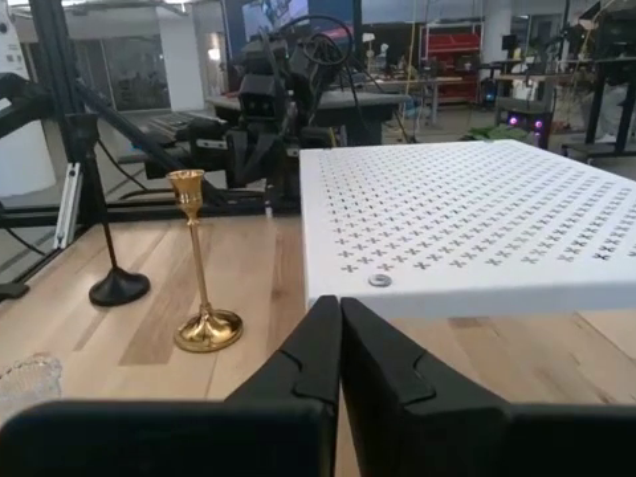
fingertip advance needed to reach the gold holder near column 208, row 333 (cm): 26.4
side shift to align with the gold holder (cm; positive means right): -10.0
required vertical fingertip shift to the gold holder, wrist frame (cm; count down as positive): 17.4
